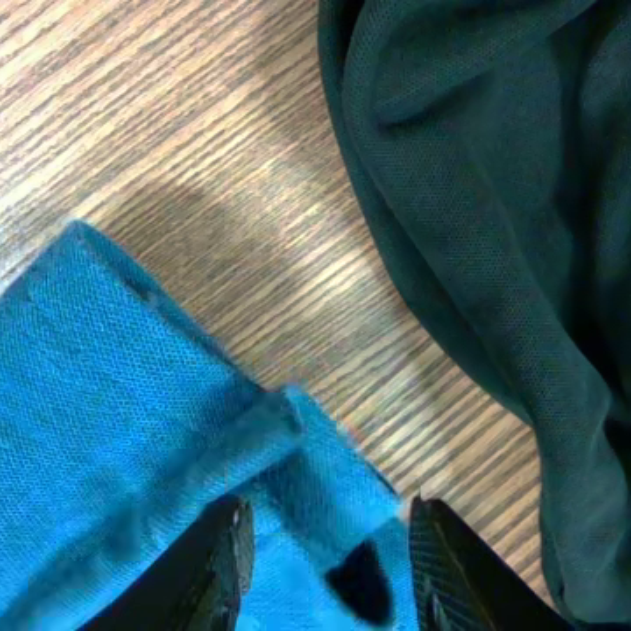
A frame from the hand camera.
[request] Check: the dark grey-green garment near (600, 263) lies to the left of the end effector? (yes/no)
[reply] No
[request] What is the projected distance from the fingertips to the dark grey-green garment near (600, 263) along the approach direction?
[reply] 7.6 centimeters
[request] Say whether I should move up or down, in my camera's view, to point at the dark grey-green garment near (600, 263).
[reply] Up
